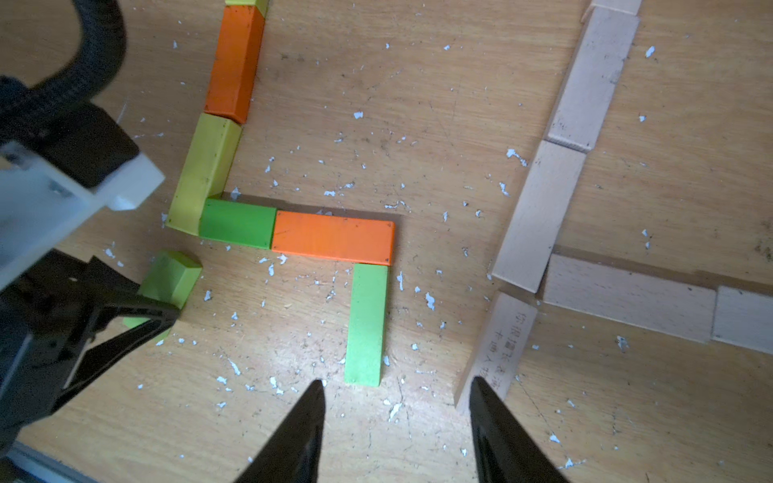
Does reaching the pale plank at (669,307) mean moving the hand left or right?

right

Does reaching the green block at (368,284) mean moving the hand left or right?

left

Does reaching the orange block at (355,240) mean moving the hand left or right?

left

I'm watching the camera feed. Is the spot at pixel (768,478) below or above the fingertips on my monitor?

below

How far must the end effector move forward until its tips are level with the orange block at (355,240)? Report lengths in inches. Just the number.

4.2

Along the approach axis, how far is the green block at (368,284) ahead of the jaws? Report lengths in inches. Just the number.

3.6

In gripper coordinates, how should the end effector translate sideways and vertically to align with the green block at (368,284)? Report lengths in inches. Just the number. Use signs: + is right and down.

[-0.7, 0.9]

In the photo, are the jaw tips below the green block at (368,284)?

yes

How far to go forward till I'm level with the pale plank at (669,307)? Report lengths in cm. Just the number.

6.3

